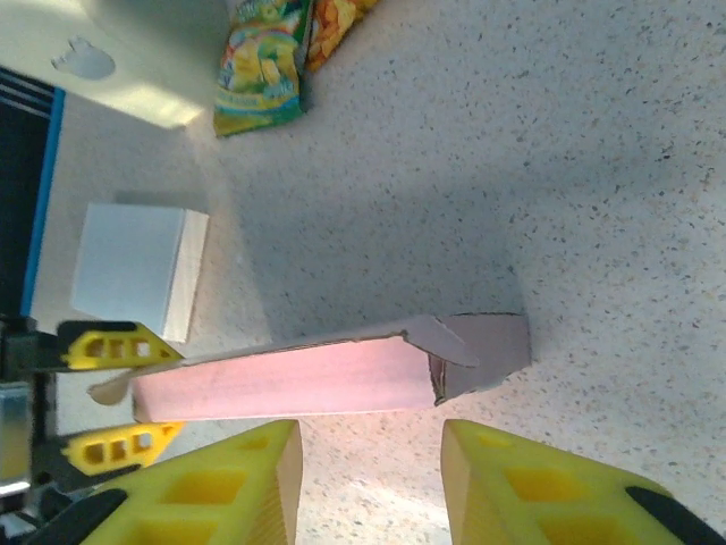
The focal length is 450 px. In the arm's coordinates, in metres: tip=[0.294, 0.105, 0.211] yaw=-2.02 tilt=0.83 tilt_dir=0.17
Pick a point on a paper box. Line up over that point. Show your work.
Paper box: at (416, 362)
Where the gripper would land: (555, 387)
Error right in the image ≈ -0.016 m
Error up in the image ≈ 0.017 m
Image right, in the arm's axes = (cos(yaw), sin(yaw)) = (cos(-2.02), sin(-2.02)) = (-0.434, -0.901)
Image up, in the arm's axes = (-sin(yaw), cos(yaw)) = (0.901, -0.434)
Move = error right × image right + error up × image up = -0.016 × (-0.434, -0.901) + 0.017 × (0.901, -0.434) = (0.022, 0.007) m
New position = tip + move = (0.294, 0.105) + (0.022, 0.007) = (0.316, 0.112) m
Length of the move = √(0.022² + 0.007²) = 0.023 m
Lined up before moving (within 0.02 m)? 0.023 ≥ 0.02, so no
